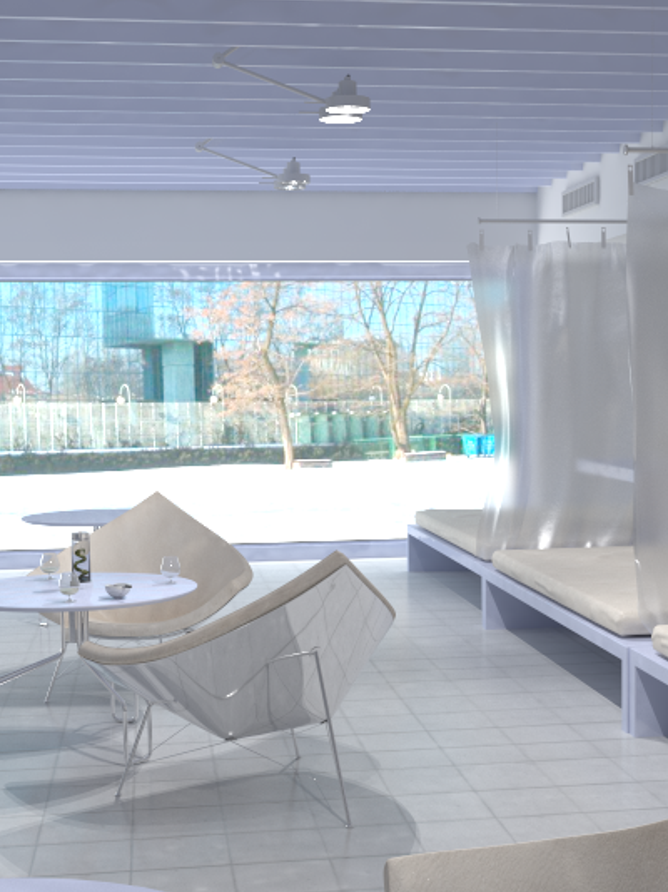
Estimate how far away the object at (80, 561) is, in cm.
498.0
